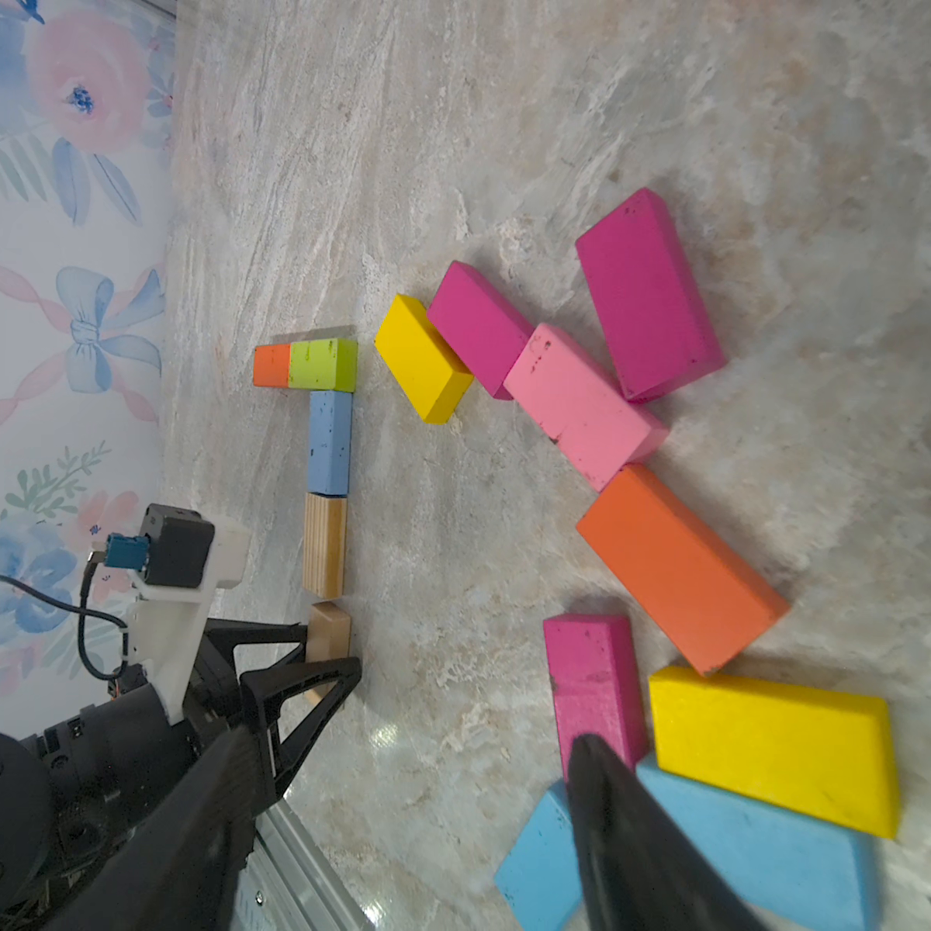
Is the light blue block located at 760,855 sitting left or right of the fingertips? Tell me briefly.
It's right for the light blue block located at 760,855.
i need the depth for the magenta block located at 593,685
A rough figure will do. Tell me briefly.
19 centimetres or so.
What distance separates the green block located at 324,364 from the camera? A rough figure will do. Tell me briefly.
Its depth is about 33 centimetres.
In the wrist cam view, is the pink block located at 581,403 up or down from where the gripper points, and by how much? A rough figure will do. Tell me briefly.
I'd say 2 centimetres up.
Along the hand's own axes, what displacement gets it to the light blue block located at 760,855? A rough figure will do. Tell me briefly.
Go 10 centimetres right, 7 centimetres down and 2 centimetres forward.
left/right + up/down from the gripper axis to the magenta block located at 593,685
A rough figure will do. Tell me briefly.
It's 6 centimetres right and 6 centimetres down.
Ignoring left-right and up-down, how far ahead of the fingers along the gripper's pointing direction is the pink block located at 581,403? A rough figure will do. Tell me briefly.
12 centimetres forward.
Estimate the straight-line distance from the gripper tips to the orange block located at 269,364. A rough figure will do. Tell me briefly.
roughly 34 centimetres
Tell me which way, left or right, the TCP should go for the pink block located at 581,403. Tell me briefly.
Pretty sure it's right.
